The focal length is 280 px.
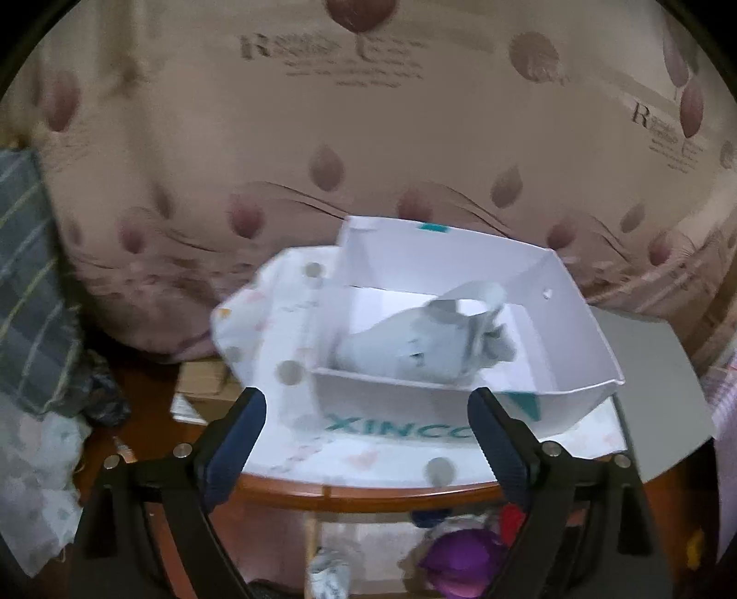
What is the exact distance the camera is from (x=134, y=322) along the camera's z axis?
0.561 metres

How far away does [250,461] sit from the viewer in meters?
0.233

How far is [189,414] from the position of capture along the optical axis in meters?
0.675

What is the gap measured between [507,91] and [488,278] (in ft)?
0.920

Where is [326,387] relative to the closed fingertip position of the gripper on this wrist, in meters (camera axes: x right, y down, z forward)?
(-0.030, 0.020, 0.072)

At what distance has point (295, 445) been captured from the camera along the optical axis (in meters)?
0.251

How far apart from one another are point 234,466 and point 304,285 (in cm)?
34.6

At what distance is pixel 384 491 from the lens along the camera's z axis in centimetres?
22.7

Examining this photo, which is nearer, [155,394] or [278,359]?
[278,359]

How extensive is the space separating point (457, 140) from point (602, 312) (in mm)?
489

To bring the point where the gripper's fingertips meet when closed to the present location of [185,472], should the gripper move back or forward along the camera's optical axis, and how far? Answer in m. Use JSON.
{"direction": "back", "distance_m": 0.071}

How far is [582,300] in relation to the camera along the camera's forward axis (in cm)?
26.8

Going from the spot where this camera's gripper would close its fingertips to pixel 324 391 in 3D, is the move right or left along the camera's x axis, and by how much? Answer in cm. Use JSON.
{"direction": "left", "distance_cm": 3.2}

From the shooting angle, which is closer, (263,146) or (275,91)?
(275,91)

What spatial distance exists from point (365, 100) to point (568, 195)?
367 mm

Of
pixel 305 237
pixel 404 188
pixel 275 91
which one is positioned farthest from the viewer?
pixel 305 237

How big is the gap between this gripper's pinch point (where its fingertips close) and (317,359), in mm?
85

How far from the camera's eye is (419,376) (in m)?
0.214

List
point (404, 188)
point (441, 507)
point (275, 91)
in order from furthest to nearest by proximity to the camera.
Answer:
point (404, 188)
point (275, 91)
point (441, 507)

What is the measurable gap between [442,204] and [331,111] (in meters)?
0.237

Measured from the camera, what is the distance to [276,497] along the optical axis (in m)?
0.220

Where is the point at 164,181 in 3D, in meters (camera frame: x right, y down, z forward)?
(-0.332, -0.215, 0.339)

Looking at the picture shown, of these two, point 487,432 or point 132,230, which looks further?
point 132,230

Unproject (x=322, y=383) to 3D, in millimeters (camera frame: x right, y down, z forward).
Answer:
(-32, 50, 198)

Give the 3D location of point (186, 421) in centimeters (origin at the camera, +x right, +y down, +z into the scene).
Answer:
(-54.3, 32.6, 68.4)

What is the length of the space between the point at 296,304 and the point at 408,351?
209mm

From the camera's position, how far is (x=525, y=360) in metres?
0.345
